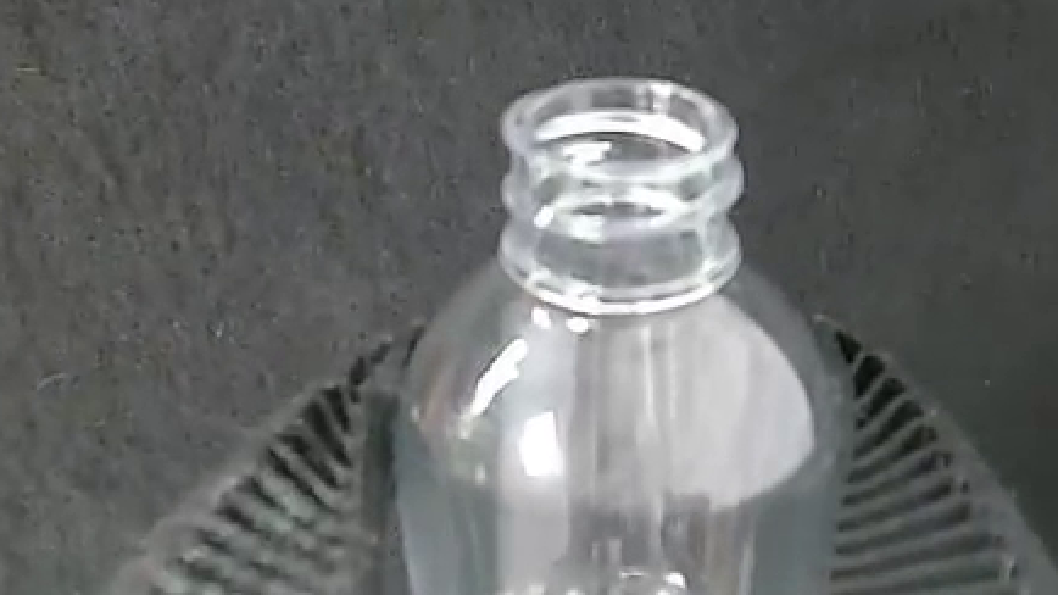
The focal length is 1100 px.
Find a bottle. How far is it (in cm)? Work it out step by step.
Location: (620, 425)
Edge pixels: (396, 445), (837, 445)
Size in the image = 837 − 396 = 441 px
Physical size ≈ 4.4 cm
Distance from the camera = focal length × physical size / size in the image = 1100 × 4.4 / 441 = 11.0 cm
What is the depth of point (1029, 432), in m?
0.22
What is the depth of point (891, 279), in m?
0.22
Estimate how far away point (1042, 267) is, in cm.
22.0
